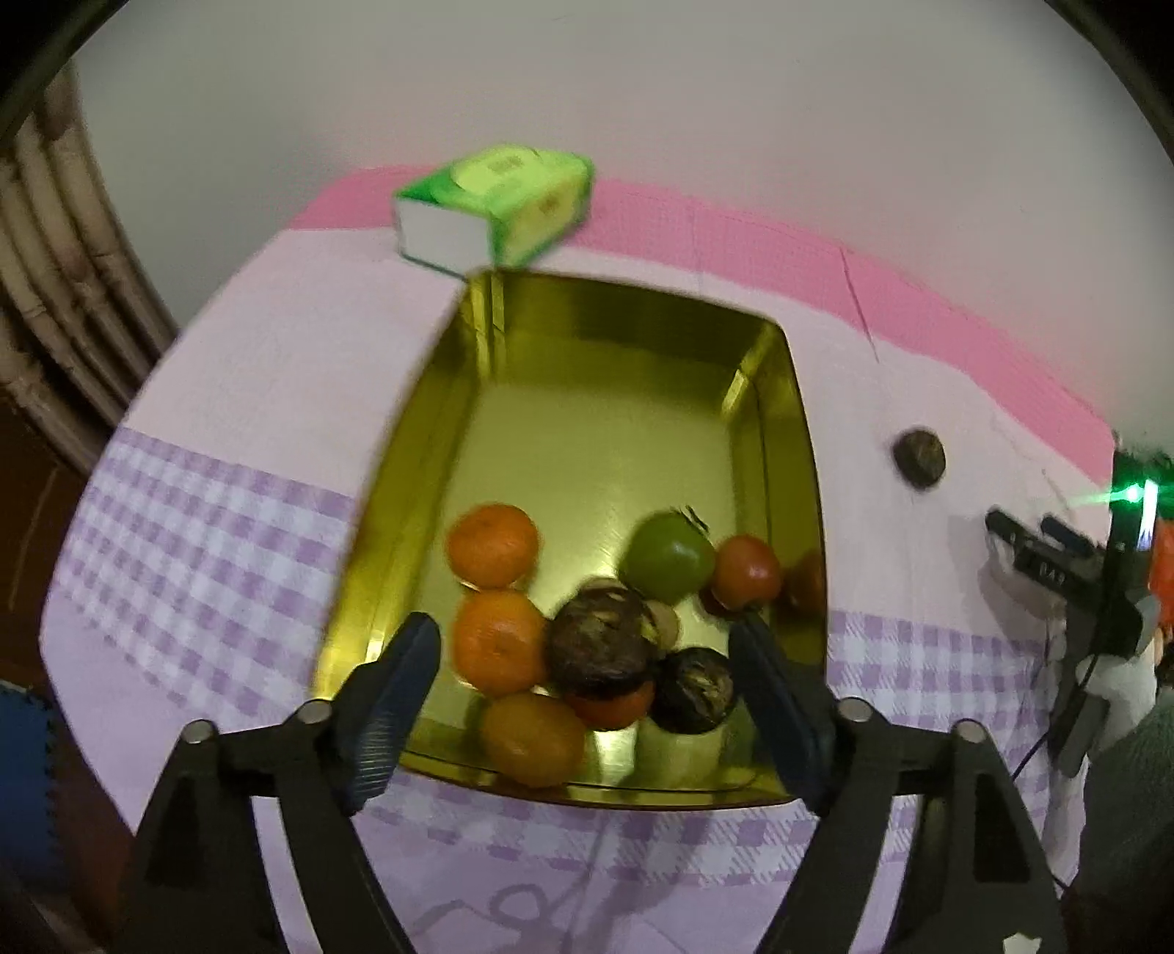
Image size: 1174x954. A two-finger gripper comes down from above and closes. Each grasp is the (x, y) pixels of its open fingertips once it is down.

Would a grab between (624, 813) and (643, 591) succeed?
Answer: Yes

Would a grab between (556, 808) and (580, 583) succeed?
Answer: Yes

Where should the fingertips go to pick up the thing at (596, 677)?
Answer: [[544, 805], [583, 583]]

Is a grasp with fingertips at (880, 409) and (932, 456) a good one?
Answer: No

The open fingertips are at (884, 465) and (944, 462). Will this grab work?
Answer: Yes

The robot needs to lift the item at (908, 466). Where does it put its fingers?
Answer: [[889, 427], [941, 500]]

